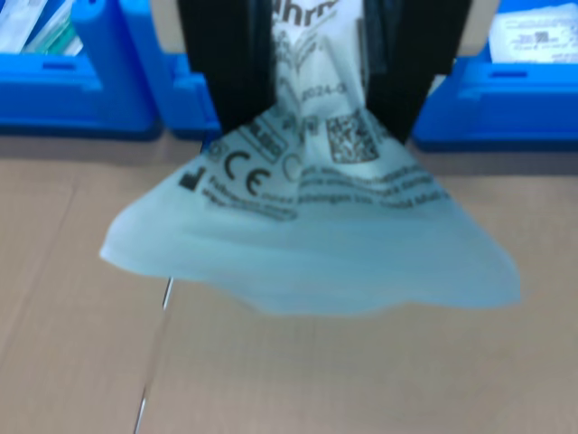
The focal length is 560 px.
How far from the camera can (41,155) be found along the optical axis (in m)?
0.363

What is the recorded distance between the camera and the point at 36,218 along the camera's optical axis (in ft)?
1.083

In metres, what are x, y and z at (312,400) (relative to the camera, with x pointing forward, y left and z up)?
(0.258, -0.009, -0.085)

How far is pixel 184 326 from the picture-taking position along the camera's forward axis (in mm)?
283

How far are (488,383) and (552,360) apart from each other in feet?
0.112

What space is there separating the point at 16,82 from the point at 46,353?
155mm

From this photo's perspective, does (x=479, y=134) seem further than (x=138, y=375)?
Yes

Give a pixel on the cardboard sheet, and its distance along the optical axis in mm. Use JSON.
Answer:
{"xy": [80, 362], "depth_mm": 273}

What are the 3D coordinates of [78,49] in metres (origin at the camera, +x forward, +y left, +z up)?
(0.391, 0.148, 0.116)

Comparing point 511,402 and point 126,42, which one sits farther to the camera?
point 126,42

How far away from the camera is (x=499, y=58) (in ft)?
1.162

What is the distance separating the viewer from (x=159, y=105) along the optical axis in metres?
0.333

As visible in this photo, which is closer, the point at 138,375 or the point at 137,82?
the point at 138,375

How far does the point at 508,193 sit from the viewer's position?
0.332 metres

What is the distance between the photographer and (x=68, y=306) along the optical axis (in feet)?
0.960

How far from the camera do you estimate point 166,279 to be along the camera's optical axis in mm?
301

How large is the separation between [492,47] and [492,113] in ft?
0.215

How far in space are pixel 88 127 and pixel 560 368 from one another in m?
0.301
